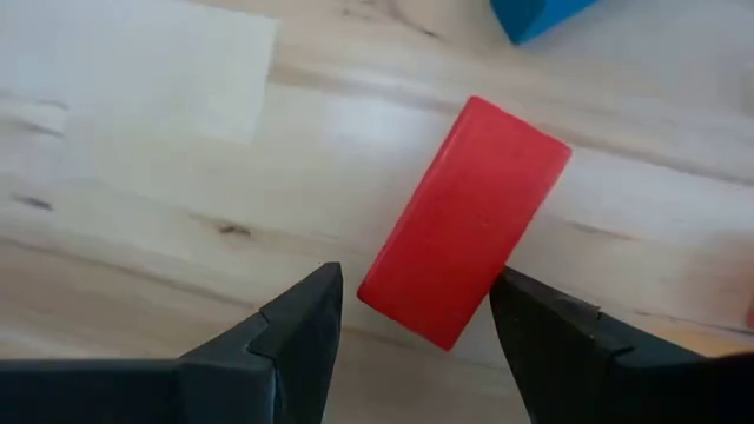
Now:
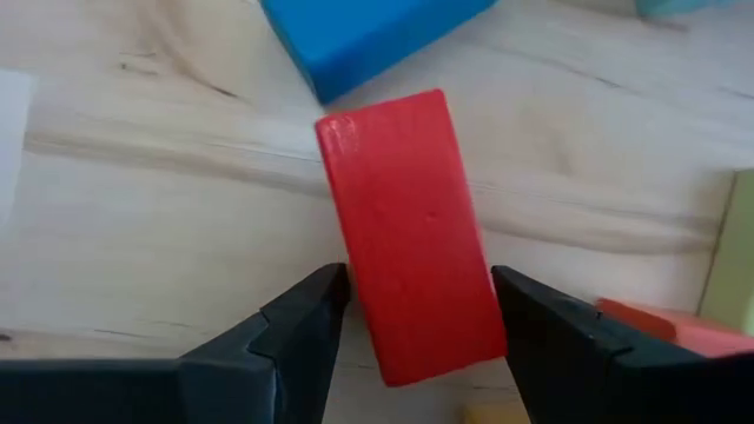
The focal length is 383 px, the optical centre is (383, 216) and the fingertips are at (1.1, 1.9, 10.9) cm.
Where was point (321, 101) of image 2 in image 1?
[512, 42]
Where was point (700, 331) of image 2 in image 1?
out of view
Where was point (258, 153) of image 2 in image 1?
[449, 88]
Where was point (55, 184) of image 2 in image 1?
[289, 109]
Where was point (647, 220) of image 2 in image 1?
out of view
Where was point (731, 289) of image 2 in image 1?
out of view
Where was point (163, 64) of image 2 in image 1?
[380, 9]
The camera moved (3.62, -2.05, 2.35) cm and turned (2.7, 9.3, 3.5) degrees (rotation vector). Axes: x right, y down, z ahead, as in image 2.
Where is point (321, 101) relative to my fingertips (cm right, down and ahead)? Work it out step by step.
Match in image 1: (512, 42)
Lens distortion: small
With the camera's turn undone = (512, 42) rotated by (-2.7, -9.3, -3.5) degrees = (434, 64)
Disparity in x = 434 - 321 = 113 px
Pixels from centre = 434 - 383 = 51 px
Depth = (focal length · move right - pixels from centre · move ahead) / disparity = (383 · 3.62 - 51 · 2.35) / 113 = (1386.46 - 119.85) / 113 = 1266.61 / 113 = 11.2 cm
Right of the camera = (x - centre x) · depth / focal length = (321 - 383) · 11.2 / 383 = -1.8 cm
Down from the camera = (y - centre y) · depth / focal length = (101 - 216) · 11.2 / 383 = -3.4 cm
Offset = (right, down, depth) - fingertips = (-1.8, -3.4, 11.2) - (1.1, 1.9, 10.9) = (-2.9, -5.3, 0.3) cm
If I closed now, would that point be between the fingertips? no
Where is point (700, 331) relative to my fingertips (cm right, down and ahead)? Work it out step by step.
Match in image 1: out of view, so can't triangulate
Estimated depth ≈ 9.0 cm
Right of the camera = (x - centre x) · depth / focal length = (700 - 383) · 9.0 / 383 = 7.4 cm
Down from the camera = (y - centre y) · depth / focal length = (331 - 216) · 9.0 / 383 = 2.7 cm
Offset = (right, down, depth) - fingertips = (7.4, 2.7, 9.0) - (1.1, 1.9, 10.9) = (6.3, 0.8, -1.9) cm
If I closed now, would that point be between the fingertips? no
